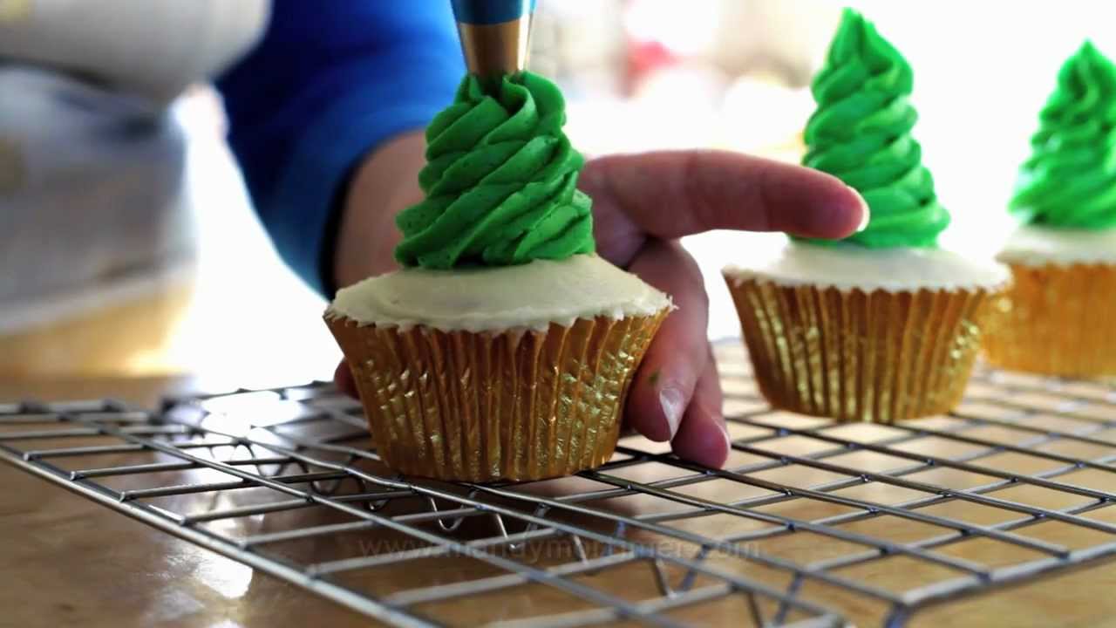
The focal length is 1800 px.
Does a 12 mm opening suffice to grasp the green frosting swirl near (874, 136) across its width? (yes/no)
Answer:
No
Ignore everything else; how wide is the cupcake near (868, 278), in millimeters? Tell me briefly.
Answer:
The breadth of the cupcake near (868, 278) is about 71 mm.
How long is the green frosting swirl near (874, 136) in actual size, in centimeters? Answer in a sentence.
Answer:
The true length of the green frosting swirl near (874, 136), not its pixel size, is 6.2 cm.
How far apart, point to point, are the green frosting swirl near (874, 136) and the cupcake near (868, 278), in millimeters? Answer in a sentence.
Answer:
Between the green frosting swirl near (874, 136) and the cupcake near (868, 278), the distance is 38 mm.
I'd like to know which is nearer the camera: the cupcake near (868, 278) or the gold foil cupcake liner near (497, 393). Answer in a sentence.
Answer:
Between the cupcake near (868, 278) and the gold foil cupcake liner near (497, 393), the one more in the foreground is the gold foil cupcake liner.
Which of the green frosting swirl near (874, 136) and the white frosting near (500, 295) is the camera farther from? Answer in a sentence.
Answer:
Between the green frosting swirl near (874, 136) and the white frosting near (500, 295), the object deeper in the scene is the green frosting swirl.
